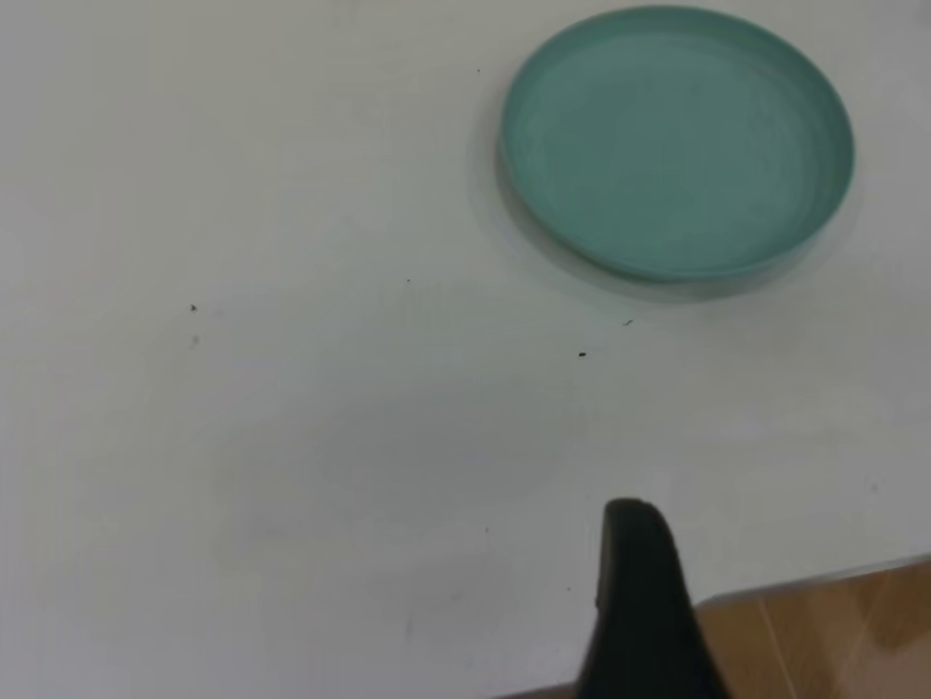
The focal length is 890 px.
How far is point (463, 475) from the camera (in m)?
0.44
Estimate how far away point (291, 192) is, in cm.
51.8
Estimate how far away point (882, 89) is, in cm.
54.7
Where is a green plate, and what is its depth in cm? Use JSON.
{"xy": [677, 144], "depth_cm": 52.8}
